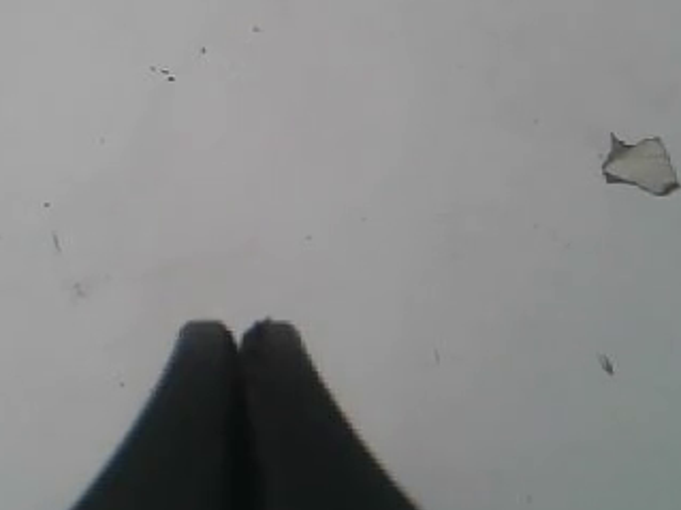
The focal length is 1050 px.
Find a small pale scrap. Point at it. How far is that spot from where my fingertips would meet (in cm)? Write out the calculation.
Where the fingertips would meet: at (237, 399), depth ≈ 12.0 cm
Small pale scrap: at (641, 165), depth ≈ 29.4 cm
Forward = object depth − fingertip depth = 29.4 − 12.0 = 17.4 cm
Right of the fingertips ≈ 11.5 cm
Down from the fingertips ≈ -1.9 cm
Total distance = √(forward² + right² + down²) = √(17.4² + 11.5² + (-1.9)²) = 20.9 cm
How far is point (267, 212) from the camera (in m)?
0.277
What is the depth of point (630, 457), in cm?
23.3
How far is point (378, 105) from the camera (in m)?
0.306
